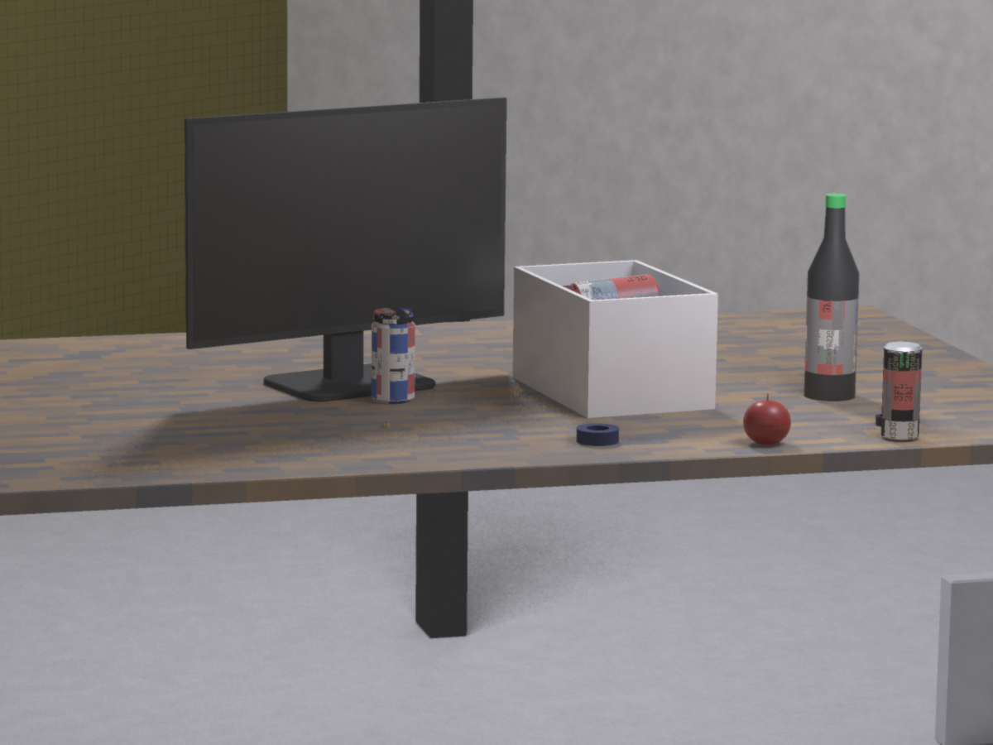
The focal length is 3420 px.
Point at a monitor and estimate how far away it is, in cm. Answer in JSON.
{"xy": [342, 228], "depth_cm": 504.1}
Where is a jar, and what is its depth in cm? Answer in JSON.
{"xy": [393, 356], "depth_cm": 495.3}
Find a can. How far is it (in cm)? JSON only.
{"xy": [901, 391], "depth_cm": 474.9}
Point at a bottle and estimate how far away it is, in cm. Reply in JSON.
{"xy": [832, 312], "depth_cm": 500.1}
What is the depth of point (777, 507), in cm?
788.8
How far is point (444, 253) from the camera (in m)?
5.145
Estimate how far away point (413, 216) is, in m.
5.103
